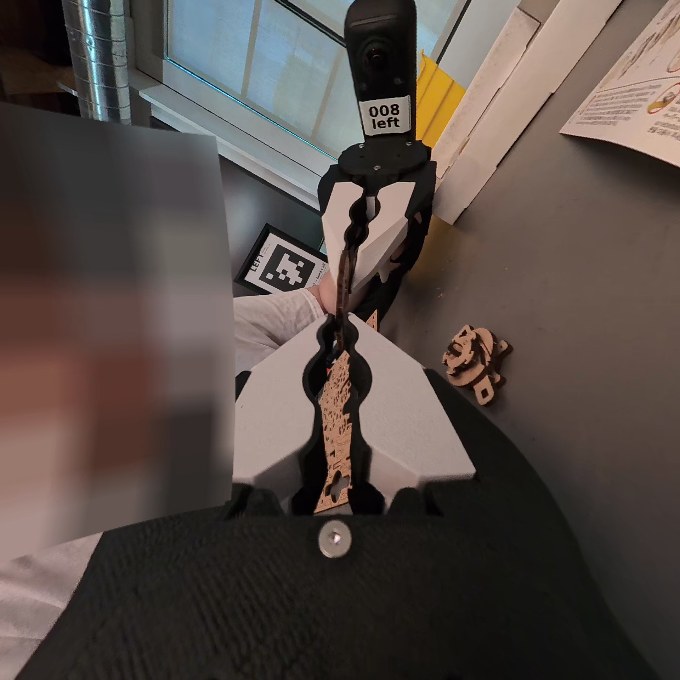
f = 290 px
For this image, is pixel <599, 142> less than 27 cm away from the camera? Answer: yes
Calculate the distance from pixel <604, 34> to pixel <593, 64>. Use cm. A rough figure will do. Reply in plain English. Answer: A straight line from pixel <604, 34> to pixel <593, 64> would be 2 cm long.
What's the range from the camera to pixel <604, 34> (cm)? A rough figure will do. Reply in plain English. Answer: Pixel <604, 34> sits 18 cm from the camera.
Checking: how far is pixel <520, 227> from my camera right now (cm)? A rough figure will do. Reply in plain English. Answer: The z-distance from the camera to pixel <520, 227> is 17 cm.
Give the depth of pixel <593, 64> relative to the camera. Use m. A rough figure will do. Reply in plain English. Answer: Measured from the camera, pixel <593, 64> is 0.18 m away.
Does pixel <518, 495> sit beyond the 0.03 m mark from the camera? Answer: yes
